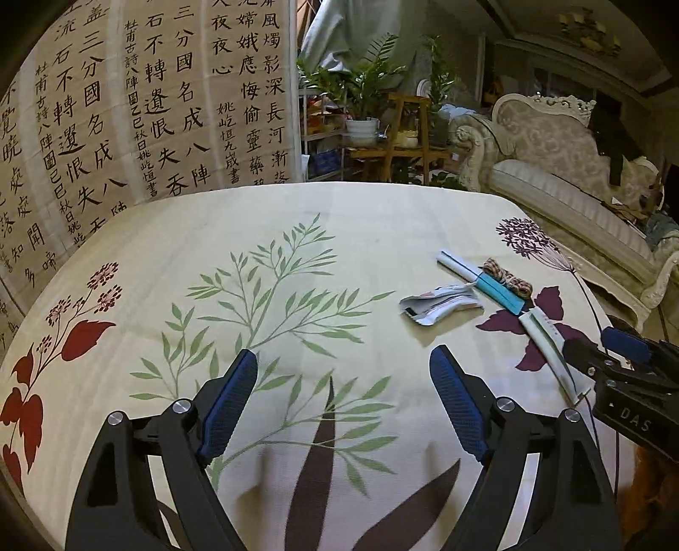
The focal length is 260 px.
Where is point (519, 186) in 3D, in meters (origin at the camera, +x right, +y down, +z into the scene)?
(1.010, -0.562, 1.155)

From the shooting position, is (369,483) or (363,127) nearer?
(369,483)

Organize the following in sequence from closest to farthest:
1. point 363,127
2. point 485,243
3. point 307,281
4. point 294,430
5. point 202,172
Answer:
1. point 294,430
2. point 307,281
3. point 485,243
4. point 202,172
5. point 363,127

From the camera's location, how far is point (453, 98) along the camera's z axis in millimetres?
2493

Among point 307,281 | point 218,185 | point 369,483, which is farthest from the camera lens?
point 218,185

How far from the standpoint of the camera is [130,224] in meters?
0.323

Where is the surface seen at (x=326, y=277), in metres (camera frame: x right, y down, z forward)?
(-0.013, -0.006, 0.221)

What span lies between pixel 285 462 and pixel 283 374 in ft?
0.185

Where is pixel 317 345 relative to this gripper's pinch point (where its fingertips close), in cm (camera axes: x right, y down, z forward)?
(-1.7, 0.6, 3.9)

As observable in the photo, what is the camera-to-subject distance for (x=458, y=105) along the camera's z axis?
2483 millimetres

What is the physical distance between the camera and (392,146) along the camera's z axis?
1060 mm

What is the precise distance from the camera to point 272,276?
221mm

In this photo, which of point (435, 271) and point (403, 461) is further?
point (435, 271)

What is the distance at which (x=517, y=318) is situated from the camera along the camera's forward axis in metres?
0.184

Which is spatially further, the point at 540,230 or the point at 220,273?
the point at 540,230

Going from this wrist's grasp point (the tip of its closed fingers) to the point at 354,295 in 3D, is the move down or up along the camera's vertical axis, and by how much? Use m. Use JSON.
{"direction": "up", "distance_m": 0.026}

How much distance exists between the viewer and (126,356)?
0.149 m

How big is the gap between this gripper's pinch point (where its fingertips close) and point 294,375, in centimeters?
4.3

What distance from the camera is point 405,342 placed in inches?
6.77

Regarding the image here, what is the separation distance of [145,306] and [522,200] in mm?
1656

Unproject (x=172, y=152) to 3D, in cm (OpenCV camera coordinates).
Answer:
(-53.5, -41.7, 61.3)

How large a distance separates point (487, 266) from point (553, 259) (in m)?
0.127

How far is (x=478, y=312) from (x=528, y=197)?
143.9 centimetres

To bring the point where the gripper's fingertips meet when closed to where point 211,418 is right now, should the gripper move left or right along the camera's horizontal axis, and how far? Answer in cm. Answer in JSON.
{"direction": "left", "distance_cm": 4.2}

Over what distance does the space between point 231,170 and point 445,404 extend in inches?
37.43

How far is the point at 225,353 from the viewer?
0.162 m

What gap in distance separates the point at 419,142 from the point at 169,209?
115.7 centimetres
